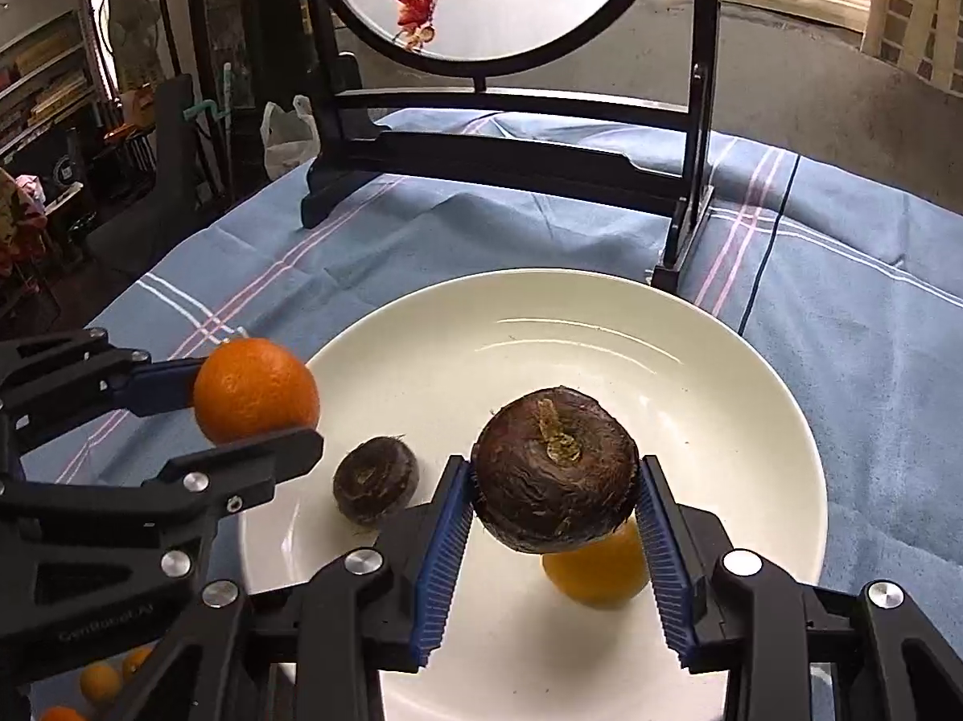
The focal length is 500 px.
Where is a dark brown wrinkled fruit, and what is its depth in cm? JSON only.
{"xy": [556, 468], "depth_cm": 10.9}
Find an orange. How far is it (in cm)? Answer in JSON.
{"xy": [255, 390], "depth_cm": 13.2}
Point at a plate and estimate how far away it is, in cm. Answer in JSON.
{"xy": [713, 359], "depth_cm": 24.6}
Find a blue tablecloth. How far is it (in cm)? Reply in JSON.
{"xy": [954, 376], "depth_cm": 25.1}
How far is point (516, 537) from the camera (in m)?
0.11
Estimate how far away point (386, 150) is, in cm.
42.4
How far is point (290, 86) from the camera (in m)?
1.25
